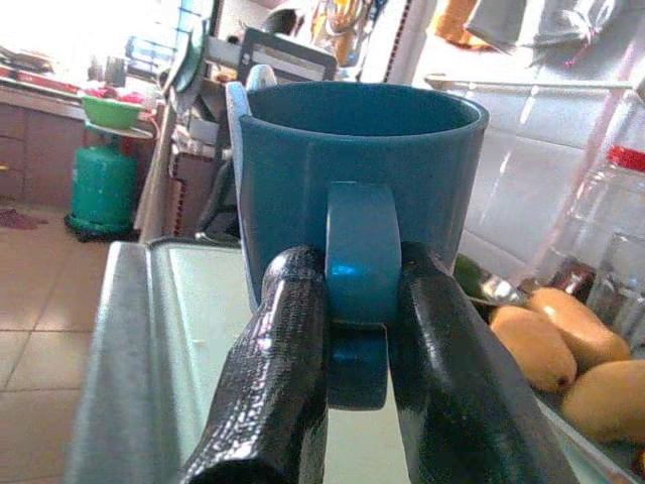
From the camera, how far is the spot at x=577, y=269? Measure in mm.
around 518 mm
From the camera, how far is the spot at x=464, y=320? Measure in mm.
around 66 mm
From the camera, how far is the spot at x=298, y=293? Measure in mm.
around 72 mm
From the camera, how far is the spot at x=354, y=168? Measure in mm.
around 92 mm
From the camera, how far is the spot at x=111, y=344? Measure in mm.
around 255 mm
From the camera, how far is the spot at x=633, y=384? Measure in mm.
around 310 mm
